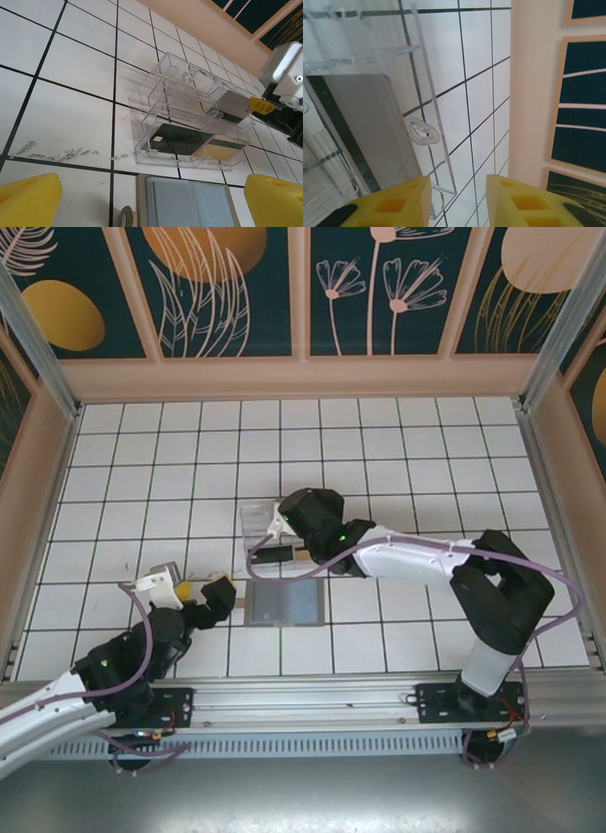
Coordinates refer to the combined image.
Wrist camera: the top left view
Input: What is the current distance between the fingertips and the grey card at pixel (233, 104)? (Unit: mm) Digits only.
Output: 236
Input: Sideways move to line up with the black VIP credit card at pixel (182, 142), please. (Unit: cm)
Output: right 4.1
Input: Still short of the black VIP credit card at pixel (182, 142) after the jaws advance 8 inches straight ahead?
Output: no
